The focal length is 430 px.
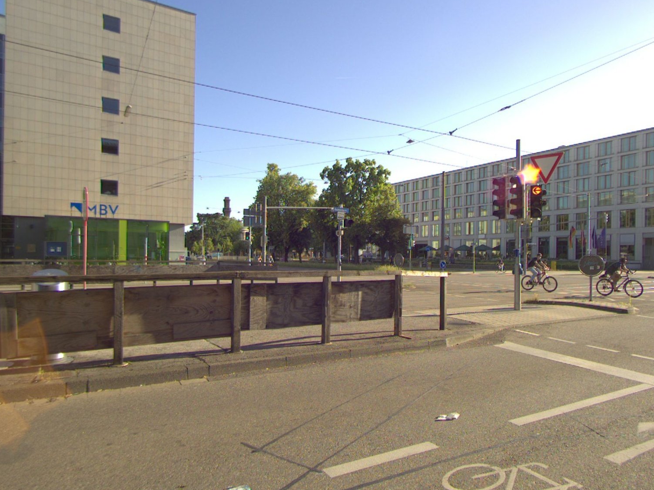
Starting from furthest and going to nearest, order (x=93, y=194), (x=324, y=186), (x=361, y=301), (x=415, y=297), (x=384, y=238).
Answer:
(x=324, y=186) → (x=384, y=238) → (x=93, y=194) → (x=415, y=297) → (x=361, y=301)

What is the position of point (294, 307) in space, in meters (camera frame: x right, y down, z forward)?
(-0.48, 0.90, 6.30)

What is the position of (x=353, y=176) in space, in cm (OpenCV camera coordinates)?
(422, -1033, 6786)

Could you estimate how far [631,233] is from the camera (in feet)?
244

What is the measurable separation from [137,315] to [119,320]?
217 mm

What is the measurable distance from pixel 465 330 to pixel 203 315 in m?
4.67

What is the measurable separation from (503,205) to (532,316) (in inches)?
119

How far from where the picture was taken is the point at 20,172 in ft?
107

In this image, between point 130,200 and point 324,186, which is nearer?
point 130,200

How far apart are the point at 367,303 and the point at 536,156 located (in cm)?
702

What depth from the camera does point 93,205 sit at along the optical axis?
31553 mm

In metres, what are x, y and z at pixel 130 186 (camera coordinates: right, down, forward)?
(-16.81, -4.77, 36.51)

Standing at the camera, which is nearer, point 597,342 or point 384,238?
point 597,342

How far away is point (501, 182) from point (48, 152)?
1374 inches

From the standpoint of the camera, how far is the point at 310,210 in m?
73.7

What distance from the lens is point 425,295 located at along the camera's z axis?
15.2 metres

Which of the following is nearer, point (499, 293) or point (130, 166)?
point (499, 293)

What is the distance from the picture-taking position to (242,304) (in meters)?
5.85

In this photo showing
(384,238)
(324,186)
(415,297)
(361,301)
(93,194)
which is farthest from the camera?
(324,186)

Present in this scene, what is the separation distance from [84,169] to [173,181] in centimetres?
694

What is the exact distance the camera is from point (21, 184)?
32.6 meters

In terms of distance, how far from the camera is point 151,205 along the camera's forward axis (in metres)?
37.4

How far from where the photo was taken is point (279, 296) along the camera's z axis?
20.1 ft
